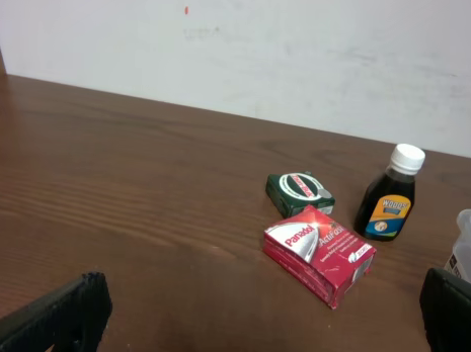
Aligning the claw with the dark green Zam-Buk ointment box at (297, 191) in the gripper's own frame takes 46mm to the right and 121mm down.
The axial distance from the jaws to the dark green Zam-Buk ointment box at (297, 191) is 267mm.
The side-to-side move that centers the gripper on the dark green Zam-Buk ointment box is 46mm to the right.
